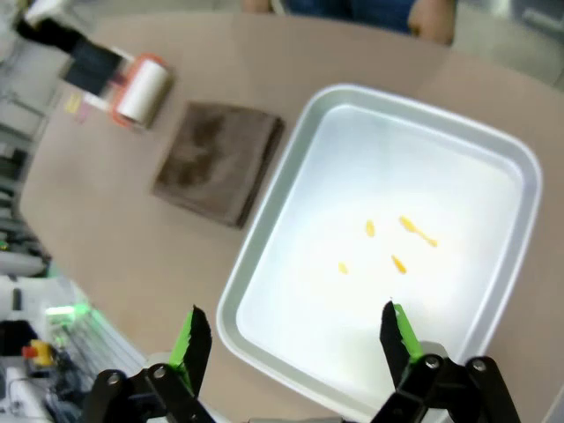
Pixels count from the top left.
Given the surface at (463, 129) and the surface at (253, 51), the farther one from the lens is the surface at (253, 51).
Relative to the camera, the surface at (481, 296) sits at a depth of 12 inches.
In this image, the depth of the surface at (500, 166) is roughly 12 inches.
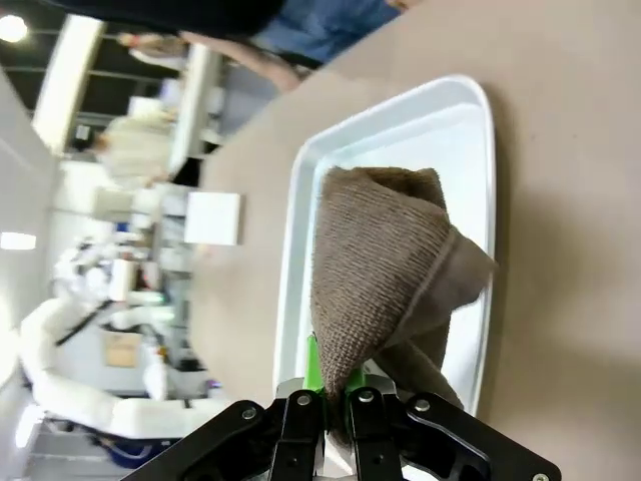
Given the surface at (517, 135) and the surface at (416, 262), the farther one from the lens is the surface at (517, 135).
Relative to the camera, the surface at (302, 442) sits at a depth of 3 inches.
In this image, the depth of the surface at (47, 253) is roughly 180 inches.
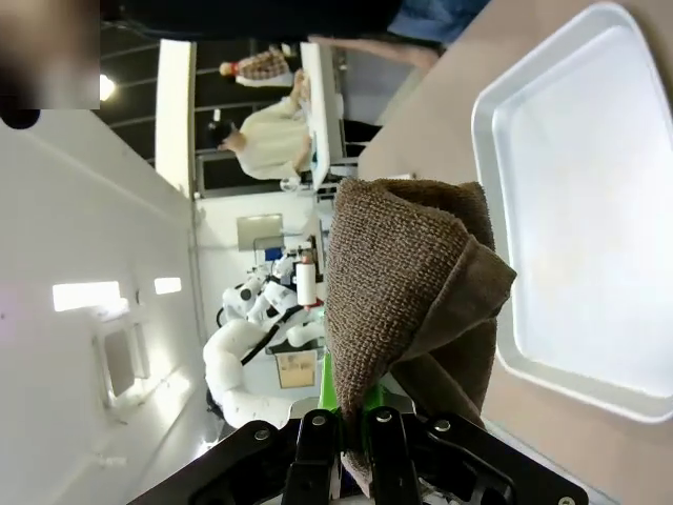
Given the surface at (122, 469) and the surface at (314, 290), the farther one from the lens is the surface at (122, 469).
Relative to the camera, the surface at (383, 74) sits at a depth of 135 inches.
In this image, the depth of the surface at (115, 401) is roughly 99 inches.
